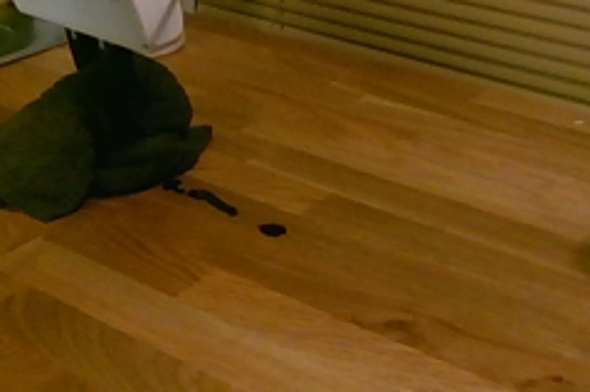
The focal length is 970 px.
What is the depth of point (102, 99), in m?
0.84
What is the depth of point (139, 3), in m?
0.71
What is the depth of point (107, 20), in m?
0.76
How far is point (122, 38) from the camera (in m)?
0.75
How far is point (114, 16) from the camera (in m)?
0.74
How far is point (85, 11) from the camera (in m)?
0.77
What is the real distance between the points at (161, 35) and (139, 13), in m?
0.03
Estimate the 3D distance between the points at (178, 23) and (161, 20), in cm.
1.6
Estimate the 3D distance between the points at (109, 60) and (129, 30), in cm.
6.3
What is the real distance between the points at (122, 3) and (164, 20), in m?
0.03
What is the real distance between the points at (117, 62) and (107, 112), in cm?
6.2
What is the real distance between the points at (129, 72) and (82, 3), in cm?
7.1
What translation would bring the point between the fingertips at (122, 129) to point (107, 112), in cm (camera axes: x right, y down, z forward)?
-1.1, -1.4, -0.9
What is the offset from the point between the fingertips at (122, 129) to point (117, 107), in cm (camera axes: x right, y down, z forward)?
0.3, -1.5, -3.4
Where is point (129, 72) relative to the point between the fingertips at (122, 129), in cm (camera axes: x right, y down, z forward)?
1.5, -4.3, -4.2
